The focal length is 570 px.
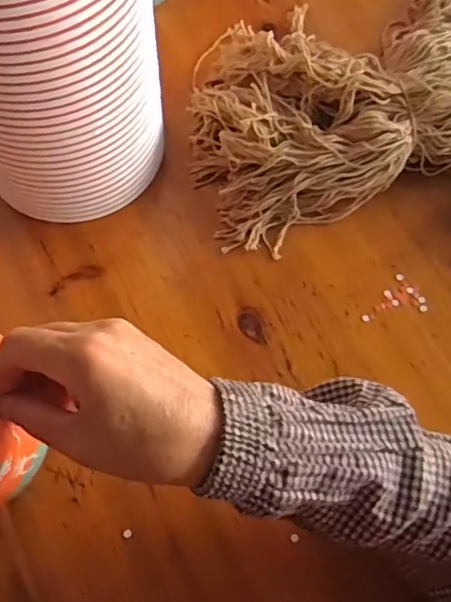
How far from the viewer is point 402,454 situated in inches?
11.74

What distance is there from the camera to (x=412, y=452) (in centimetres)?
29.9

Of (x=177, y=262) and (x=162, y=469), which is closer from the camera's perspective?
(x=162, y=469)

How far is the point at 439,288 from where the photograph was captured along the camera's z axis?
47.7cm

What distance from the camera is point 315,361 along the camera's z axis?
1.482 ft

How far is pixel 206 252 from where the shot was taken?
0.482 metres

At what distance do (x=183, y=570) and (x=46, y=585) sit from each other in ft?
0.312

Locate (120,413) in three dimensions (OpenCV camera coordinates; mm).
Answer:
(-47, 50, 248)

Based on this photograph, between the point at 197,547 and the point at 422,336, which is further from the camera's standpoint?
the point at 422,336

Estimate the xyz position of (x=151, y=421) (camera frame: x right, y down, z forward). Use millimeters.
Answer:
(-33, 54, 251)

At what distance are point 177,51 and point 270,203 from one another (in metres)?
0.222

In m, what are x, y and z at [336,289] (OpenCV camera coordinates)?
(0.091, -0.010, 0.475)

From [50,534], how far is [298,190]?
1.077 ft

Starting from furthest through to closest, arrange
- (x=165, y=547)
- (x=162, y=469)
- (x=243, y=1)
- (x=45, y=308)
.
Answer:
(x=243, y=1) → (x=45, y=308) → (x=165, y=547) → (x=162, y=469)

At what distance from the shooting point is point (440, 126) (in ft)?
1.593

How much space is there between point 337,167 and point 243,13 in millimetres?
236

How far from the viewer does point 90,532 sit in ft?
1.303

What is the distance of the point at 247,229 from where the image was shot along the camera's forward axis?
0.485 metres

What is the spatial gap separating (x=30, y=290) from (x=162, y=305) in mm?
110

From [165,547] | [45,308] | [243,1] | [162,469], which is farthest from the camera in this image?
[243,1]

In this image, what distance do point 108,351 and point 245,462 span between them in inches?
3.13

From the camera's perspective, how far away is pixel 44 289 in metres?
0.464

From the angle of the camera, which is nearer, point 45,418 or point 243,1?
point 45,418
